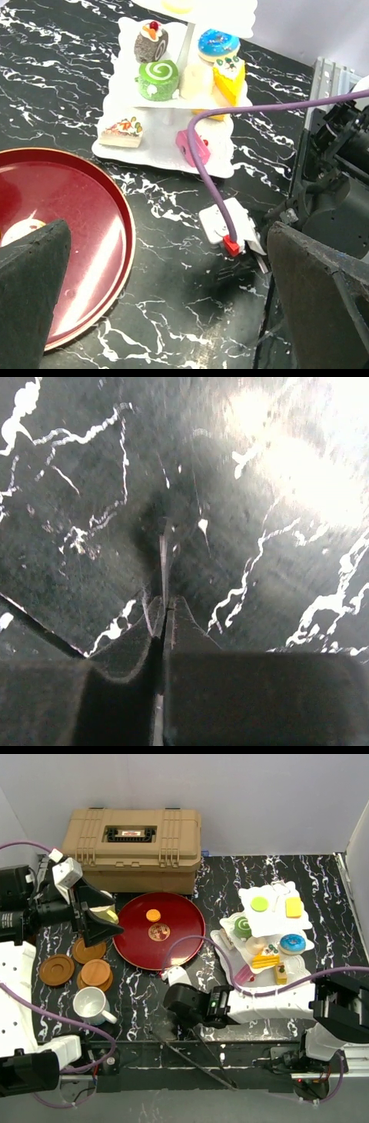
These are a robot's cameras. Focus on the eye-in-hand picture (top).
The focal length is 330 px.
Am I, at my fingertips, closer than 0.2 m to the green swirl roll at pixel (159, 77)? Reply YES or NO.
NO.
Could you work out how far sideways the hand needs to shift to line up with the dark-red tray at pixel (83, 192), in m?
It comes to 0.140 m left.
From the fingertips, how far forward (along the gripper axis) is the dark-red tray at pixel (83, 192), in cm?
Estimated 25.2 cm.
